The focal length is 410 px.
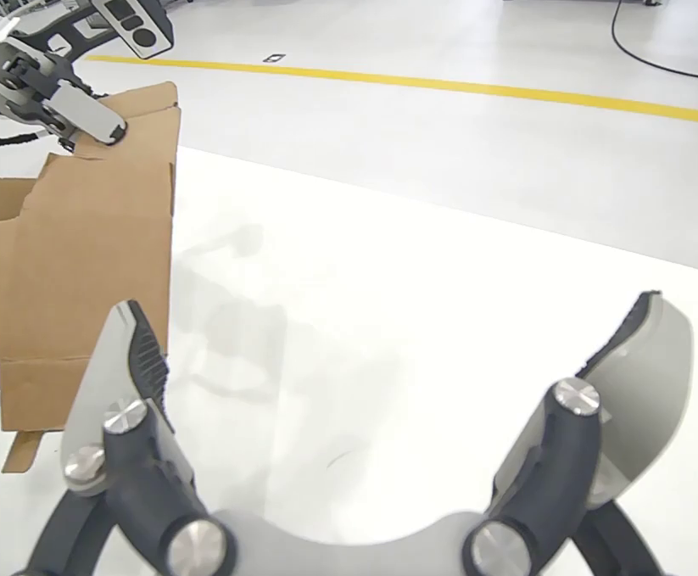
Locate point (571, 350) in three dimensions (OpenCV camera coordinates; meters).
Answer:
(0.191, 0.054, 0.339)

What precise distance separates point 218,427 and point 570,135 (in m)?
1.222

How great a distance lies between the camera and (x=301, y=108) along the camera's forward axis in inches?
62.30

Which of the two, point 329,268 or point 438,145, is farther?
point 438,145

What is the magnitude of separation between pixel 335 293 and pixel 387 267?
0.063 meters

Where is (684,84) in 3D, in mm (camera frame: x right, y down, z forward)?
(1068, -649, 1142)

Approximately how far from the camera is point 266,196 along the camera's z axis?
21.77 inches

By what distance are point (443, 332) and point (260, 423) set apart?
182 millimetres

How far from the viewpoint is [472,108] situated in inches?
51.70

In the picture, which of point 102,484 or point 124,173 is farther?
point 124,173

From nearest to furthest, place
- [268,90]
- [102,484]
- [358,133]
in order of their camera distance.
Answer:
[102,484]
[358,133]
[268,90]

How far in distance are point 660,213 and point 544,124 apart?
462 mm

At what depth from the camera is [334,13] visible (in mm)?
2173

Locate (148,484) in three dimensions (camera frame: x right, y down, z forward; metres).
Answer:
(-0.035, 0.034, 0.070)

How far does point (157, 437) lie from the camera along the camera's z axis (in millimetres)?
80

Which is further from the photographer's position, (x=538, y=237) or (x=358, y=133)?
(x=358, y=133)

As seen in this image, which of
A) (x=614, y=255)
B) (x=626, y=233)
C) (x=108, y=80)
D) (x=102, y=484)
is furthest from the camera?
(x=108, y=80)

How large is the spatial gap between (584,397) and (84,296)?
0.231 meters

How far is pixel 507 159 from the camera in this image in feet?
3.683

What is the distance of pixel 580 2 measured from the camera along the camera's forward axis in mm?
1631

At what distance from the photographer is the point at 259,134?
152.2 centimetres

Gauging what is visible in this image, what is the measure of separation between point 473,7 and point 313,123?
1.109 meters

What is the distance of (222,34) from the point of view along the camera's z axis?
240.1cm
